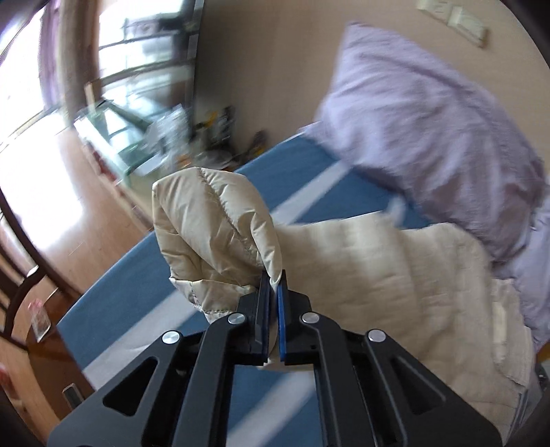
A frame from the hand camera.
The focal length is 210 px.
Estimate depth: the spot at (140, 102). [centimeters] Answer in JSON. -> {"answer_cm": 77.1}
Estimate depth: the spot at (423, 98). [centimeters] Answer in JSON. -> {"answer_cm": 26.4}
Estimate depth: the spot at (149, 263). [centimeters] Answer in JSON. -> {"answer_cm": 20.1}
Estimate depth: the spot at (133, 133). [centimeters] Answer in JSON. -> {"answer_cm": 79.5}
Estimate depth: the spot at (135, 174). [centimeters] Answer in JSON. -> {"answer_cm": 63.9}
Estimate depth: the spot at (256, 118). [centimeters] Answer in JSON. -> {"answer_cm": 66.6}
